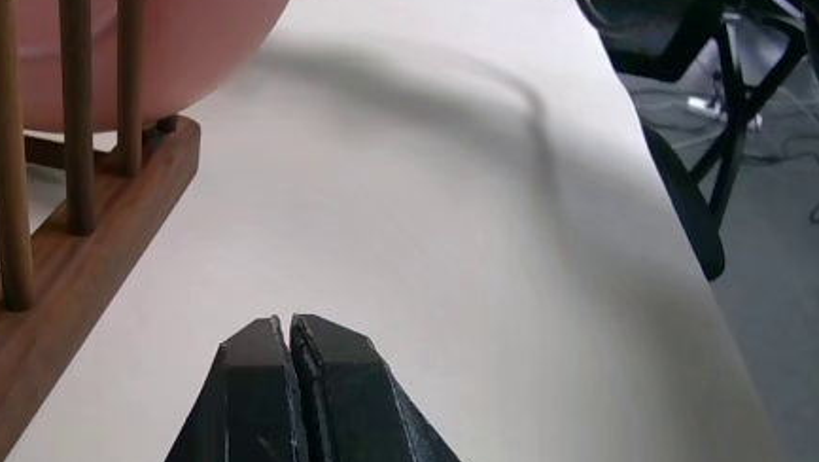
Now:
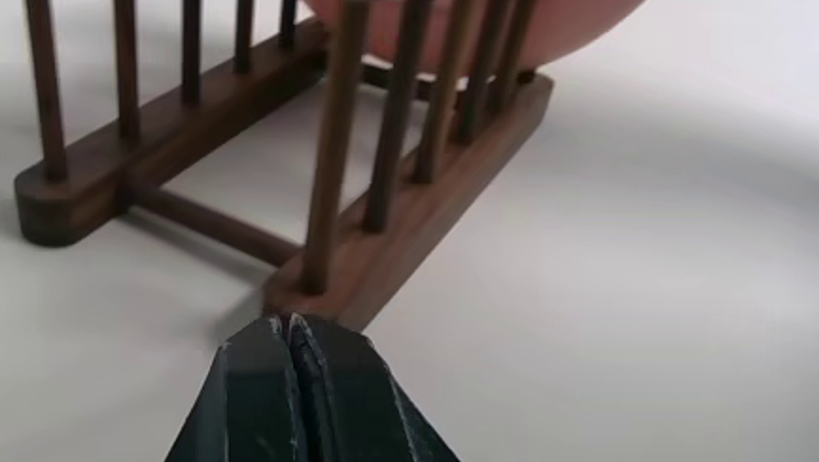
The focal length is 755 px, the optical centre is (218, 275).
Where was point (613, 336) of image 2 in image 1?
out of view
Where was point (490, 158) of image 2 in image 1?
[118, 246]
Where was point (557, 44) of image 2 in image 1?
[184, 87]
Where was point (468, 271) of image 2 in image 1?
[92, 419]
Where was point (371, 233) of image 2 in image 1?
out of view
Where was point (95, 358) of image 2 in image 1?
out of view
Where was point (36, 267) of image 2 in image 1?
out of view
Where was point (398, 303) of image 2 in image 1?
out of view
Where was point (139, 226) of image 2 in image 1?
out of view
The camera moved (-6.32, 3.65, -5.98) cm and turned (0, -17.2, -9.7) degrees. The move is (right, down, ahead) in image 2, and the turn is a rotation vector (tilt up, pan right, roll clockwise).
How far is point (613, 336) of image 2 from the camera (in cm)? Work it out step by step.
In image 1: out of view, so can't triangulate
Estimated depth: about 22.7 cm
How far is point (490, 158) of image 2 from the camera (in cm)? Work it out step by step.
In image 1: (118, 246)
Lens distortion: small
Corrected for the turn = (118, 246) rotated by (0, 17.2, 9.7) degrees = (352, 249)
Shift in x = 352 - 490 = -138 px
Pixels from centre = 352 - 218 = 134 px
Depth = (focal length * move right - pixels from centre * move ahead) / shift = (755 * (-6.32) - 134 * (-5.98)) / (-138) = (-4771.6 - (-801.32)) / (-138) = -3970.28 / (-138) = 28.8 cm
